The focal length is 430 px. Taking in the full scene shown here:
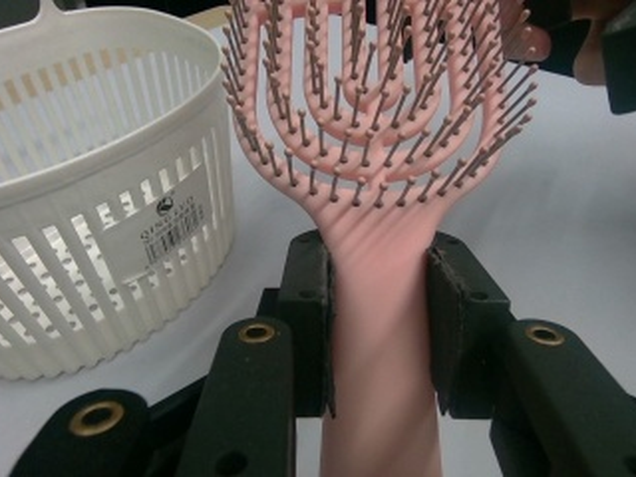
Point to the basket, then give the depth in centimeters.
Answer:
(64,199), 13.1 centimeters

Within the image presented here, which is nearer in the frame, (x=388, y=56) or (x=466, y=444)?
(x=388, y=56)

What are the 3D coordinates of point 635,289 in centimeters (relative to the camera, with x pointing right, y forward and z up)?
(18.1, 23.7, -2.9)

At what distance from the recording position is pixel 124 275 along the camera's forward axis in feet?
0.542

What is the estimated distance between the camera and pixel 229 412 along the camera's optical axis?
0.054 metres

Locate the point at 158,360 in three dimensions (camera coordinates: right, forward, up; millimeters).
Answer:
(-72, 196, -55)

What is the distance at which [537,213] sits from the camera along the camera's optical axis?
0.920ft

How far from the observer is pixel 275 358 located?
0.212 feet

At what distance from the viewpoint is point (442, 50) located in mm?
88

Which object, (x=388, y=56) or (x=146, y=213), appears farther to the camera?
(x=146, y=213)

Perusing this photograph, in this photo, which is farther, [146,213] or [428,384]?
[146,213]

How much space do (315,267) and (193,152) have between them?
10.3 centimetres

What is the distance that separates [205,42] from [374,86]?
0.147m

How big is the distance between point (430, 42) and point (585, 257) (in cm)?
22.2

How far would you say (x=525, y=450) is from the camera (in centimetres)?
6.2

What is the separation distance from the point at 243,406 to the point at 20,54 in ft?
0.720

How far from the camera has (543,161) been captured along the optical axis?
12.76 inches

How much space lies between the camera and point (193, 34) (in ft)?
0.698
